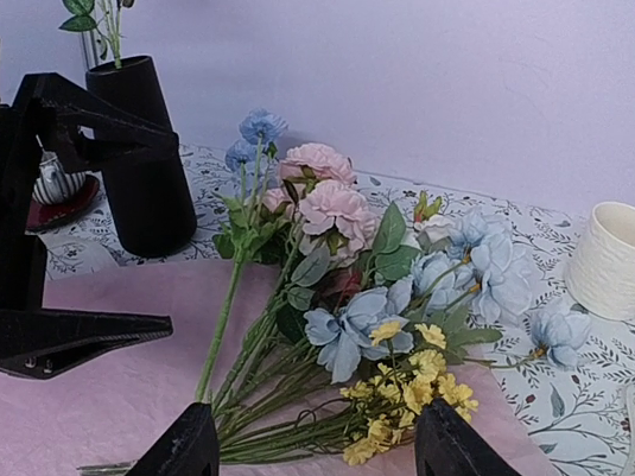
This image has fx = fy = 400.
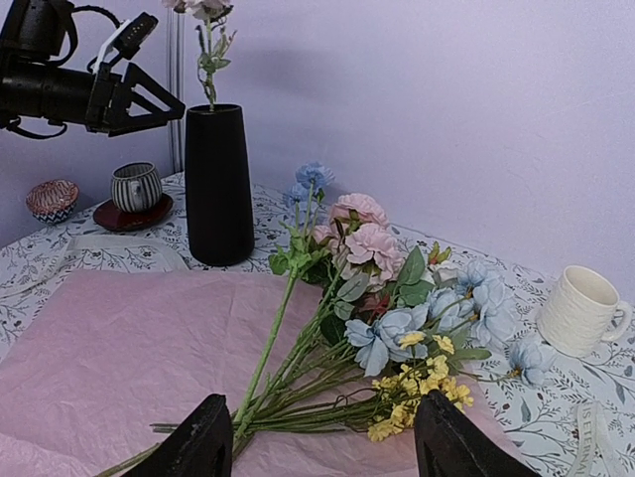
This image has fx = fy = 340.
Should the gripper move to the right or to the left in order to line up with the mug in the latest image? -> right
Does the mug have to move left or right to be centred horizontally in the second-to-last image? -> left
